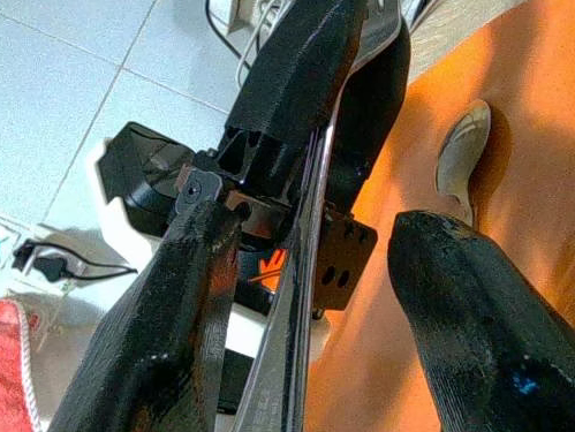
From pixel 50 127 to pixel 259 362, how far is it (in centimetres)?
75.1

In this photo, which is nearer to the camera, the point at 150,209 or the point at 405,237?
the point at 405,237

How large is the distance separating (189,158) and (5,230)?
646 millimetres

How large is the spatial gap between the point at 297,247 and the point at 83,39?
768 millimetres

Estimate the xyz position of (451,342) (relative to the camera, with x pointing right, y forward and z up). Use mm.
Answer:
(26, 75, -20)

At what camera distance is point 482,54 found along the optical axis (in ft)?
0.757

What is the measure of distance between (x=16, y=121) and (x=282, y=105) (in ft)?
2.436

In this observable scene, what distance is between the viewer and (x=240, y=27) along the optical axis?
762mm

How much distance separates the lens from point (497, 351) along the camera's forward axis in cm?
6.2

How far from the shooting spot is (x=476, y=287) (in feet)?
0.231

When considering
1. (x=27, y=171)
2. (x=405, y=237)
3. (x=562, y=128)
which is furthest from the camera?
(x=27, y=171)

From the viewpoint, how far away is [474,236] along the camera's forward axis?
8.2 centimetres

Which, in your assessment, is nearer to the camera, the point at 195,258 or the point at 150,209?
the point at 195,258

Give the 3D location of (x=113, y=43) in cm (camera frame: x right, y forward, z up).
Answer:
(-29.2, 74.0, 29.0)

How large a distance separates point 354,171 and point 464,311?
0.097m

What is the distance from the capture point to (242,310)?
5.09 inches

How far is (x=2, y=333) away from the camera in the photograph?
2.110ft

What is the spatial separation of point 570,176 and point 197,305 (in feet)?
0.415

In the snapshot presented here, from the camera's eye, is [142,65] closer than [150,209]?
No

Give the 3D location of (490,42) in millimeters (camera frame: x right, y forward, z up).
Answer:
(103, 226, 88)

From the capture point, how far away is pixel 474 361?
67mm

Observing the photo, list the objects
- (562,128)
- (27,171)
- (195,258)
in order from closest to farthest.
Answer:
(195,258) → (562,128) → (27,171)

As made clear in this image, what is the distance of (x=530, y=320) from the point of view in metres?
0.065
